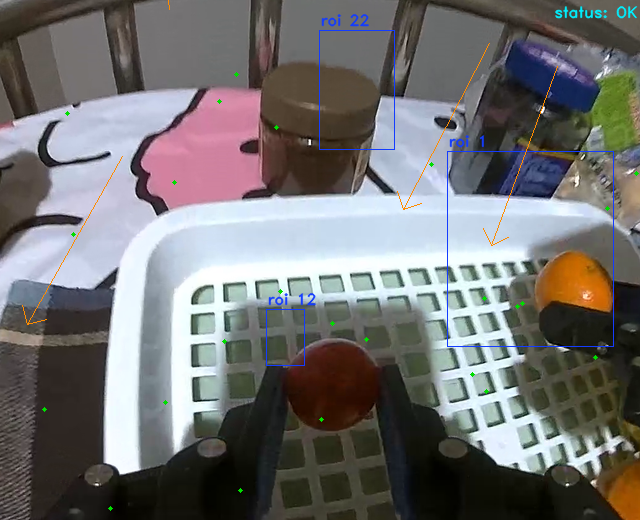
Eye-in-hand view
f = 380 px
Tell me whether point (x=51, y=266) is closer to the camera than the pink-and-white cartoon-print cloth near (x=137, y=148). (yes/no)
yes

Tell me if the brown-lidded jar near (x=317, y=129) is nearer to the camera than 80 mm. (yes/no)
no

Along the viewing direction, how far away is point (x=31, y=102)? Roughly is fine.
306 mm

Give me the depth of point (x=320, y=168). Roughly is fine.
217 mm

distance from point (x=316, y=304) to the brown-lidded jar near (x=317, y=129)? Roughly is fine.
94 mm

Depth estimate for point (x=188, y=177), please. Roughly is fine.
246 mm

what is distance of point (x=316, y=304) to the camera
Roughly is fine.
178 mm

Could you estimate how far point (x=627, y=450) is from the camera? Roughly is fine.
138 mm

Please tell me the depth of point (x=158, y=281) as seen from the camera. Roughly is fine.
161 mm

